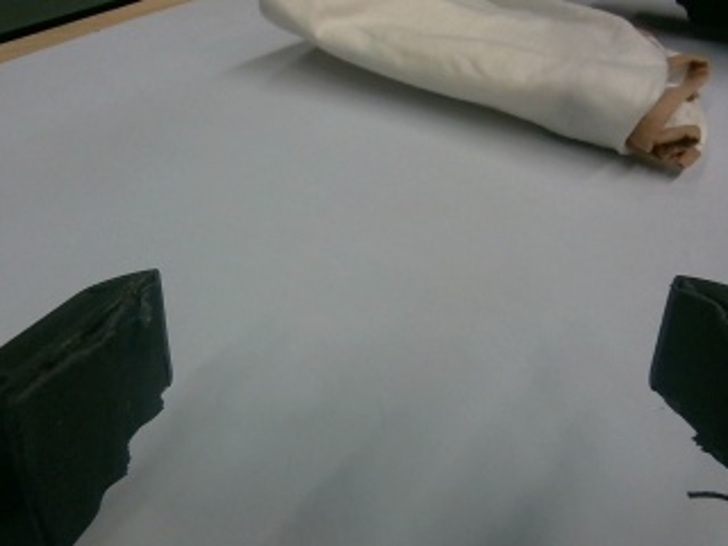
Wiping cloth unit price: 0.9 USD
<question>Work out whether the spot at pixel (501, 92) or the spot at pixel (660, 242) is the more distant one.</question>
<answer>The spot at pixel (501, 92)</answer>
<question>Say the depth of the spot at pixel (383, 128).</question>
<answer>Roughly 24.2 cm</answer>
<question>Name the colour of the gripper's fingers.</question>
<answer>The gripper's fingers are black.</answer>
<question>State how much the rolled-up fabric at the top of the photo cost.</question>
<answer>I can't tell what the fabric cost from the photo.</answer>
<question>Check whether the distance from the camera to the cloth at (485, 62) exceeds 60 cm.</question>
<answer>No</answer>
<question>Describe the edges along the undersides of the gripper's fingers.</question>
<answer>Jagged and torn</answer>
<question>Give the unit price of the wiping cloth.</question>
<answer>0.9 USD</answer>
